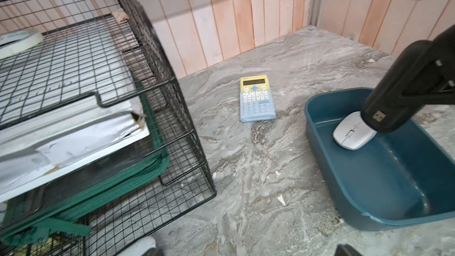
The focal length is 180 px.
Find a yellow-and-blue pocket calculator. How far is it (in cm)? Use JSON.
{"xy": [257, 99], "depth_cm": 44.3}
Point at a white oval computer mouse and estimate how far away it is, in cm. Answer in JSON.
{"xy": [349, 135], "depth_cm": 34.4}
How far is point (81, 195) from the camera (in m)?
0.20
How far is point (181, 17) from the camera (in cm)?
50.2
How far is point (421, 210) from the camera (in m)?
0.27
